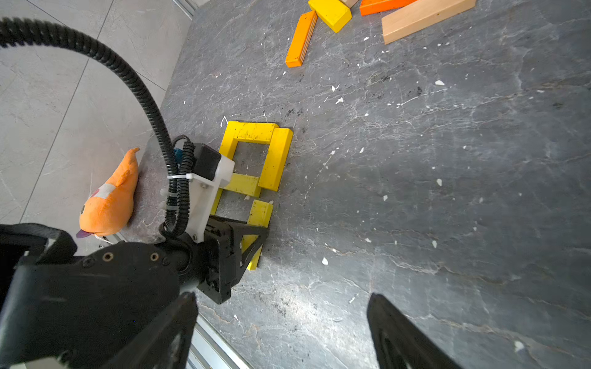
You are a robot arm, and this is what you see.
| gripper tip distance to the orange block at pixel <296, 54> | 13.9 in. |
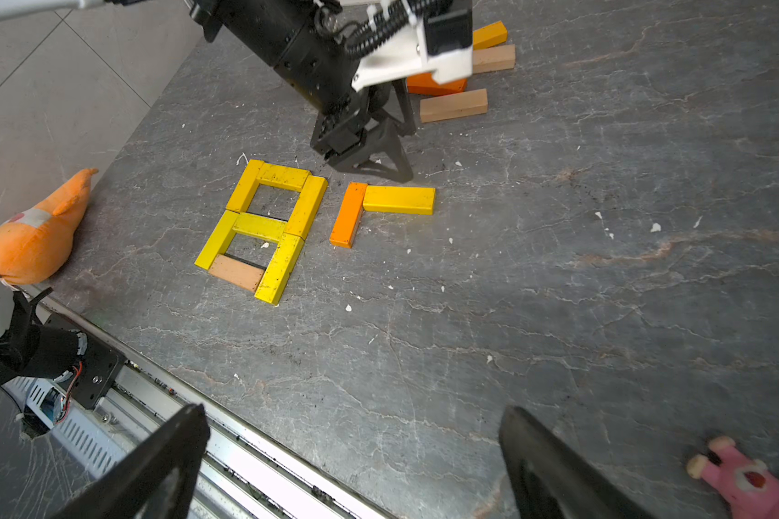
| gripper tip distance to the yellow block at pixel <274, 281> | 12.6 in. |
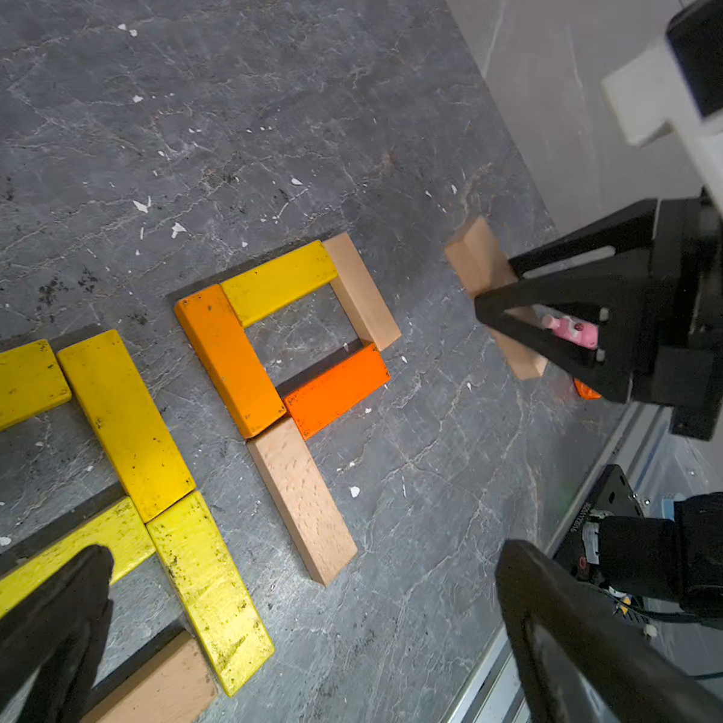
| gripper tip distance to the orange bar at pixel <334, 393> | 7.1 in. |
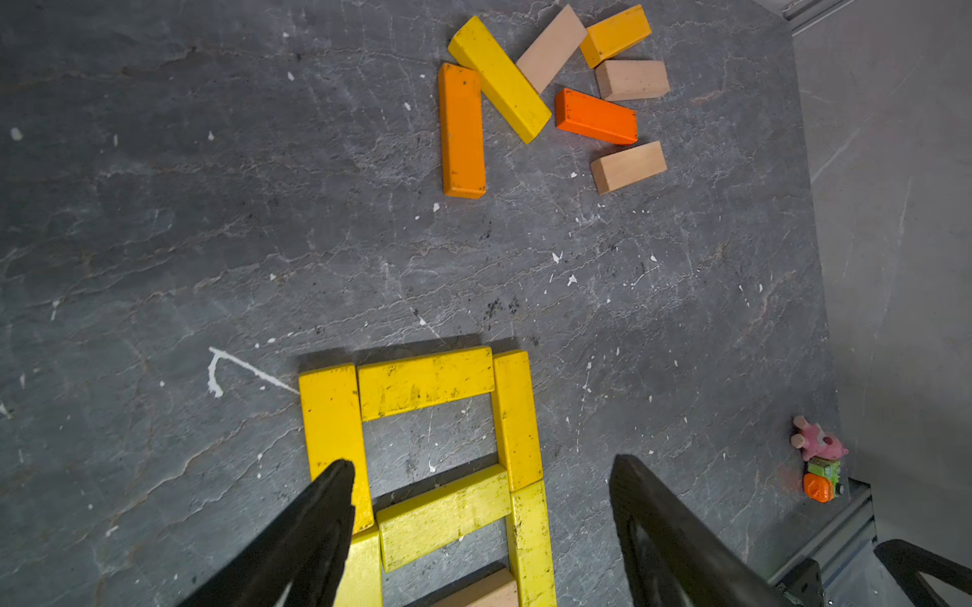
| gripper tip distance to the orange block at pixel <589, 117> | 11.8 in. |
